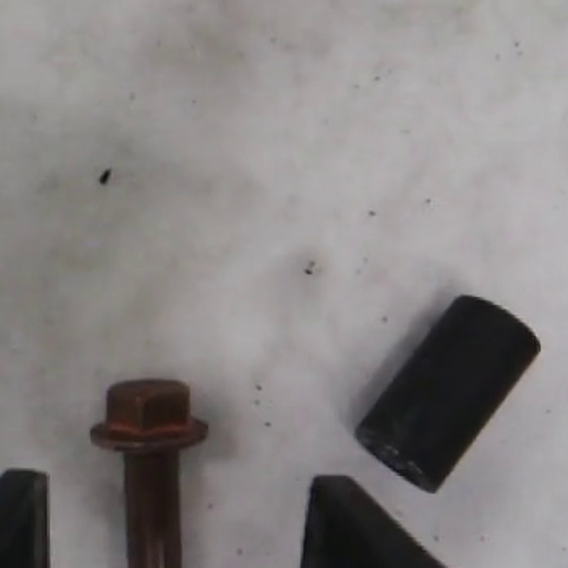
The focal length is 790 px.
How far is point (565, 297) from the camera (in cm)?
16.4
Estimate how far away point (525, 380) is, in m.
0.162
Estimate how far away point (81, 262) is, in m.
0.141
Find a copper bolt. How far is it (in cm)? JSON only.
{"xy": [149, 560], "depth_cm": 13.9}
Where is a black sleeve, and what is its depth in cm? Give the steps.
Position in the image: (447, 391)
Opposite edges: (389, 468), (506, 310)
Size in pixels = sqrt((506 - 389)**2 + (468 - 310)**2) = 197 px
Physical size ~ 3.6 cm
Distance = focal length * physical size / size in pixels = 790 * 3.6 / 197 = 14.4 cm
